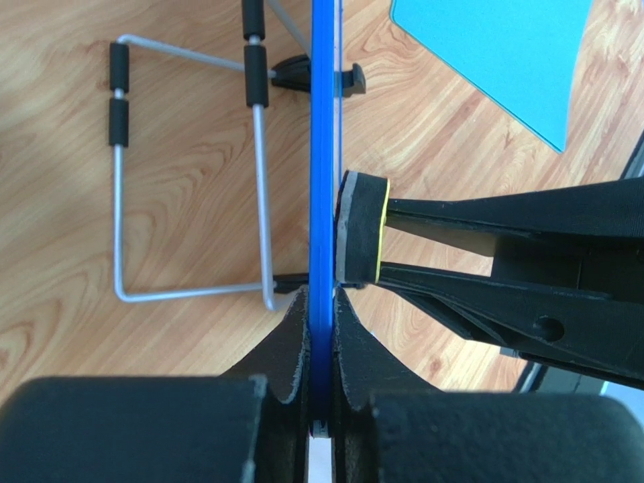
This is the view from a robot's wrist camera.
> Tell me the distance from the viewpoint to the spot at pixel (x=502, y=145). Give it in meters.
Roughly 0.473 m.
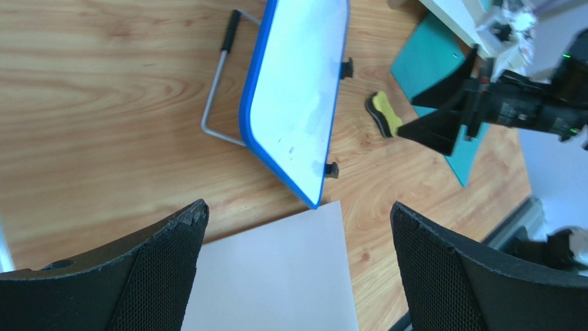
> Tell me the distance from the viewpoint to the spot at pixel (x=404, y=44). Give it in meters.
Roughly 0.568 m.
